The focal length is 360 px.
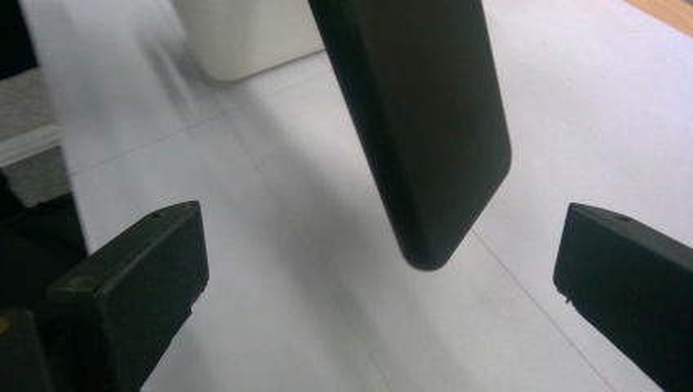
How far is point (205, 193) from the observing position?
0.228m

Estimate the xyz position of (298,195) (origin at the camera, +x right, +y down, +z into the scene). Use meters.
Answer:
(-0.030, 0.000, 0.228)

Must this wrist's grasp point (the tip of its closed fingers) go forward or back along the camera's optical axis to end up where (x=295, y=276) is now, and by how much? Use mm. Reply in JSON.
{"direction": "forward", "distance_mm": 88}

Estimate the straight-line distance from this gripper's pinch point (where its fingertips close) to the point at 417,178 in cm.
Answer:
1.8

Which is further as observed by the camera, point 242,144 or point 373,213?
point 242,144

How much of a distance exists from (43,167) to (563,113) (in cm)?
145.7

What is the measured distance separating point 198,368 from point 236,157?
0.130 meters

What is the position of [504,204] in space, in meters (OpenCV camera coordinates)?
(0.101, 0.006, 0.225)

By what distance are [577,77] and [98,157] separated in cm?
36.9

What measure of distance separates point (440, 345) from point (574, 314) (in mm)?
76

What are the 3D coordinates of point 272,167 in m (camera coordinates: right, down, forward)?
(-0.049, -0.019, 0.238)

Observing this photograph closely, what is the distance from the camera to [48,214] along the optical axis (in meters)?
0.301

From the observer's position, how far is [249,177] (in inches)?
9.22

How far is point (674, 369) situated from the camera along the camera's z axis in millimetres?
63

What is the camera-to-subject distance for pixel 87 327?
2.14 inches

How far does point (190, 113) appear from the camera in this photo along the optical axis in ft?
0.864

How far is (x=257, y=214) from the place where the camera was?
220 mm

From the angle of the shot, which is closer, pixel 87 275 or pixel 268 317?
pixel 87 275

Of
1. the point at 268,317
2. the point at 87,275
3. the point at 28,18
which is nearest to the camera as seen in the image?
the point at 87,275

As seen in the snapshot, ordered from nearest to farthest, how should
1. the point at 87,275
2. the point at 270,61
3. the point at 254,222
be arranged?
the point at 87,275 < the point at 254,222 < the point at 270,61

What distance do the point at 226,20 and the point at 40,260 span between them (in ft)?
0.709

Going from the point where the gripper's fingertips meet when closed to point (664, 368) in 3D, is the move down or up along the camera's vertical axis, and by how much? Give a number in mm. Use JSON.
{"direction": "down", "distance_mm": 25}

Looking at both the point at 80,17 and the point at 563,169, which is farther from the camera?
the point at 80,17

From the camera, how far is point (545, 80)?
286mm

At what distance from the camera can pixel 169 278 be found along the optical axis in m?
0.073

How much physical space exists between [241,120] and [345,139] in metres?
0.079

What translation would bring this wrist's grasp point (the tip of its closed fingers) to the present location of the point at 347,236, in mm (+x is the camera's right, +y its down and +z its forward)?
(-8, 18, 101)
